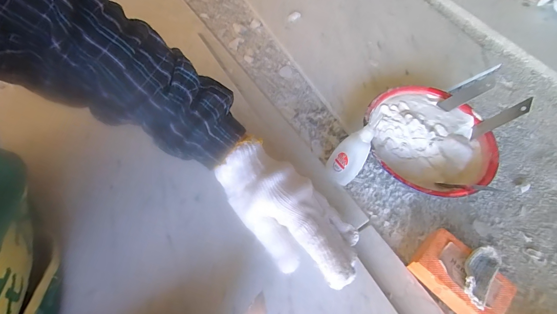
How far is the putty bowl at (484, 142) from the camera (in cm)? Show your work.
Endpoints: (379, 162), (499, 162)
Physical size ≈ 16.0 cm
Size in the image = 499 - 379 = 120 px
Focal length ≈ 310 px
Depth = focal length × physical size / size in the image = 310 × 16.0 / 120 = 41.3 cm
